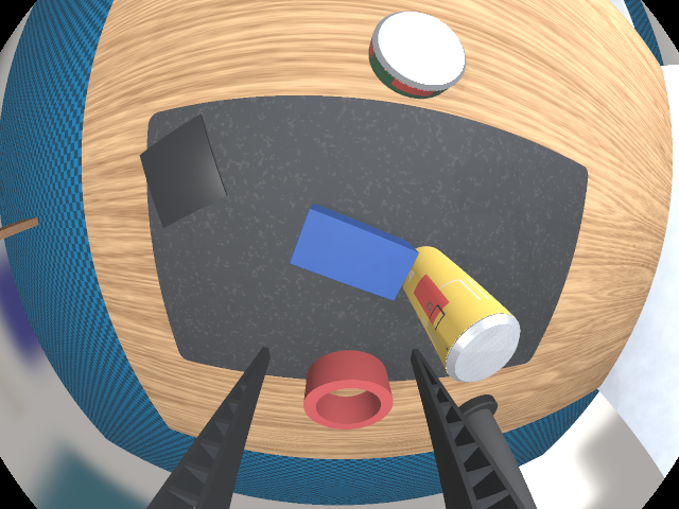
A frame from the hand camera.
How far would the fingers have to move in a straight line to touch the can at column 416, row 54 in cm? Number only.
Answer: 22.5
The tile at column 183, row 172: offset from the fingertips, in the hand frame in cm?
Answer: 16.0 left, 10.0 up, 12.2 forward
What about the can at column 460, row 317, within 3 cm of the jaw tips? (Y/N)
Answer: N
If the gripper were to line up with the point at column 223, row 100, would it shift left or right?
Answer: left
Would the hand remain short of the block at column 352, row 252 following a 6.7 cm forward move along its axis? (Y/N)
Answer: Y
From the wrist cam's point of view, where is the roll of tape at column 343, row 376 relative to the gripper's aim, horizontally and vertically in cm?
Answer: 0.2 right, 10.9 down
